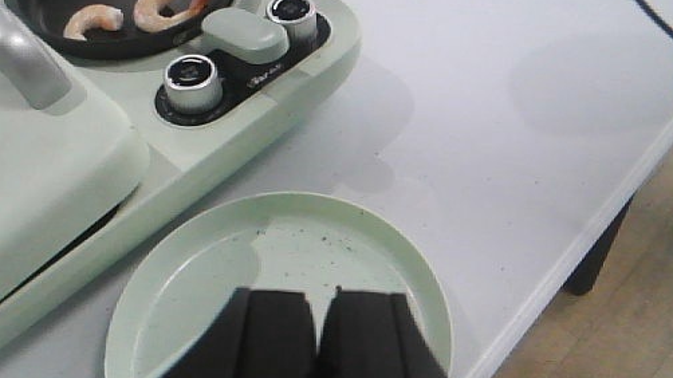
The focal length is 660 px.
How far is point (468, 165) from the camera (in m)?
0.446
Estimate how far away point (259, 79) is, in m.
0.416
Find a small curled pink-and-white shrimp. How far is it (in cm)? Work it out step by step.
Location: (93, 20)
Endpoints: (64, 28), (121, 12)
Apparent size = √((121 − 64)² + (28 − 12)²) = 59 px
True size ≈ 4.1 cm
Distance from the camera = focal length × true size ÷ apparent size = 660 × 4.1 ÷ 59 = 45.9 cm
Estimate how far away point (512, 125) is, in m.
0.467
